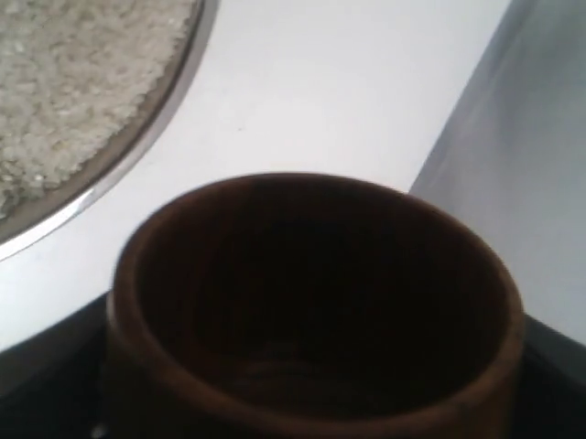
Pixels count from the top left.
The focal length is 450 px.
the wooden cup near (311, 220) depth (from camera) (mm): 118
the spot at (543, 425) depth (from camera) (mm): 77
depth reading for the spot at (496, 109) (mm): 563
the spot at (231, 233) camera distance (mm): 111
